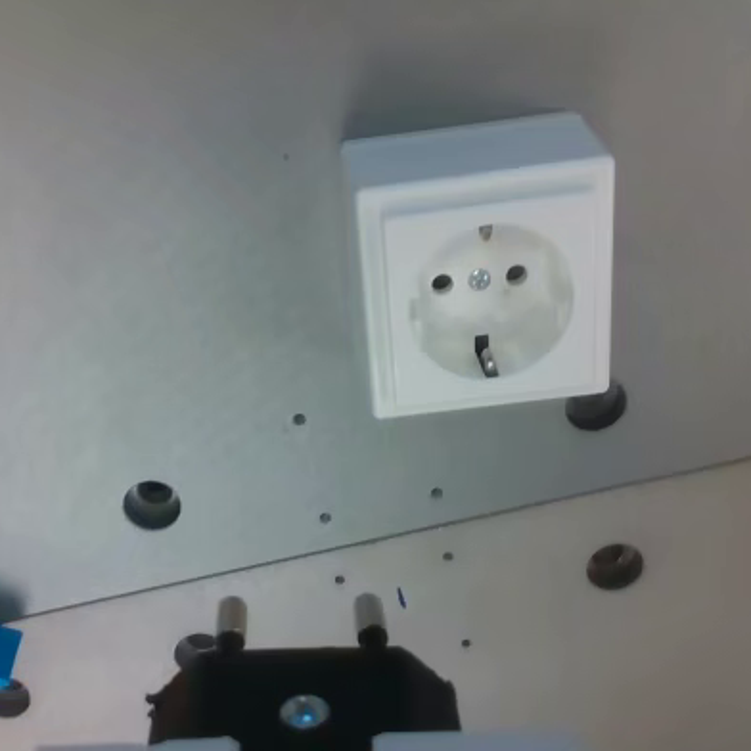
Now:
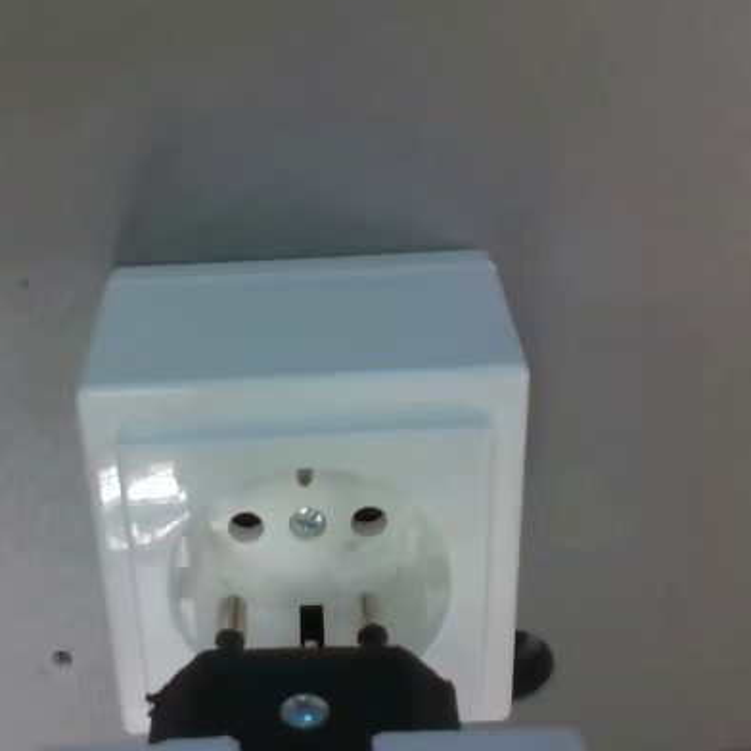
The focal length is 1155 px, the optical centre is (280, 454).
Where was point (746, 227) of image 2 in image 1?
[733, 86]
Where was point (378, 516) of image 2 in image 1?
[522, 272]
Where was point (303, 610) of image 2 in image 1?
[477, 338]
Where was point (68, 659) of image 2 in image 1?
[302, 420]
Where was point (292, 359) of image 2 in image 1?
[476, 165]
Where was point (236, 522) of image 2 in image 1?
[435, 284]
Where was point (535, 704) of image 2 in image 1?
[614, 434]
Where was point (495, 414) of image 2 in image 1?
[596, 184]
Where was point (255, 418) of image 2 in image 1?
[460, 197]
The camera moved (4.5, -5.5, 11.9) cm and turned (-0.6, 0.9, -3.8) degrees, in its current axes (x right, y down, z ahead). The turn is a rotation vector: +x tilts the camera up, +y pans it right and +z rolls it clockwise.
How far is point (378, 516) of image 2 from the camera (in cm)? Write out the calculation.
Match in image 1: (522, 272)
Lens distortion: small
With the camera's turn undone = (522, 272) rotated by (0.6, -0.9, 3.8) degrees = (515, 276)
Disparity in y = 276 - 516 = -240 px
Pixels from centre = 276 - 454 = -178 px
Depth = (focal length × move down - pixels from centre × move ahead) / disparity = (1155 × (-5.5) - (-178) × 11.9) / (-240) = (-6352.5 - (-2118.2)) / (-240) = -4234.3 / (-240) = 17.6 cm
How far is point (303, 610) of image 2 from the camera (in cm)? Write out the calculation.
Match in image 1: (477, 338)
Lens distortion: small
With the camera's turn undone = (477, 338) rotated by (0.6, -0.9, 3.8) degrees = (466, 339)
Disparity in y = 339 - 610 = -271 px
Pixels from centre = 339 - 454 = -115 px
Depth = (focal length × move down - pixels from centre × move ahead) / disparity = (1155 × (-5.5) - (-115) × 11.9) / (-271) = (-6352.5 - (-1368.5)) / (-271) = -4984 / (-271) = 18.4 cm
